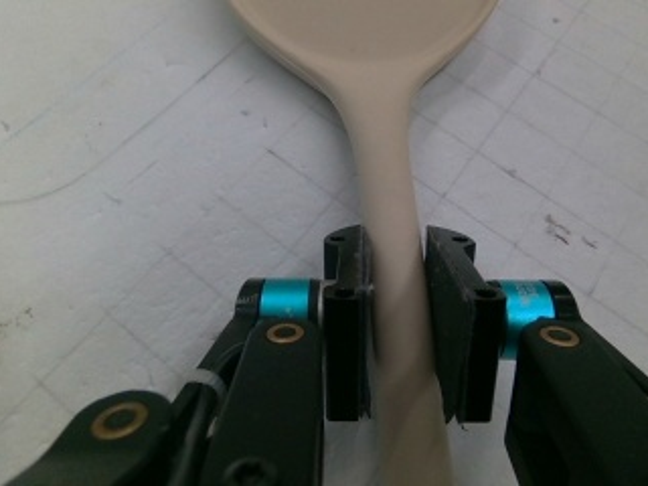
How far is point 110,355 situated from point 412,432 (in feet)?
0.234

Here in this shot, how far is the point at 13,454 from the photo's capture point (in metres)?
0.098

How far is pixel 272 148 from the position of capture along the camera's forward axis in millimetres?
128

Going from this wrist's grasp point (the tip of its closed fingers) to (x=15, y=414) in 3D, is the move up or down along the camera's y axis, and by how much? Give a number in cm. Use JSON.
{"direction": "down", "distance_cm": 3.0}

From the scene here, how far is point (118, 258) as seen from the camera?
0.115 meters

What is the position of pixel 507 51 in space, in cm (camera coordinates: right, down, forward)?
(6.2, -6.5, 14.5)

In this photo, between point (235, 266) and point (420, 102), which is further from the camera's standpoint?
point (420, 102)

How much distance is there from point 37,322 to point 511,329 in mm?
106

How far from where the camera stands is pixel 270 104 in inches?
5.27

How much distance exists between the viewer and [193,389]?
0.065 metres

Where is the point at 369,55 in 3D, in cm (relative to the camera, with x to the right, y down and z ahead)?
(1.3, -5.1, 11.9)

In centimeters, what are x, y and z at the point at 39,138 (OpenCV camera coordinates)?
(-7.9, -2.9, 12.7)

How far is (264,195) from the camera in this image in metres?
0.122

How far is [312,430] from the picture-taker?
0.050m

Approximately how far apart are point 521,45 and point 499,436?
0.414 ft

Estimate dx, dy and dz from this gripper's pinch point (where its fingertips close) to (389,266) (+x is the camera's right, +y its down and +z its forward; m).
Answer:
(-0.003, -0.003, -0.020)

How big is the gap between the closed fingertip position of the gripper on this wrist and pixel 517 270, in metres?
0.036

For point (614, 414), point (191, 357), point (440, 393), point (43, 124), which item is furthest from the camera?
point (43, 124)

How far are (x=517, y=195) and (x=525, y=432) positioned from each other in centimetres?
7.6

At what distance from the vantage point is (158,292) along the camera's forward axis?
0.112 m

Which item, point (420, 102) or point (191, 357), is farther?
point (420, 102)

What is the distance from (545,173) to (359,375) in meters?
0.092

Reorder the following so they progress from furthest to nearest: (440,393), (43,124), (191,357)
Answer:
(43,124) > (191,357) > (440,393)

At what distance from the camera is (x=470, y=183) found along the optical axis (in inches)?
4.96

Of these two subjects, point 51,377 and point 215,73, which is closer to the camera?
point 51,377

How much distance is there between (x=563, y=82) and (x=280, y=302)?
0.413 ft

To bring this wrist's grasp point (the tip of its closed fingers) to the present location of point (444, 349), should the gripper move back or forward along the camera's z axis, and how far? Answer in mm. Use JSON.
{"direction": "back", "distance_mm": 31}
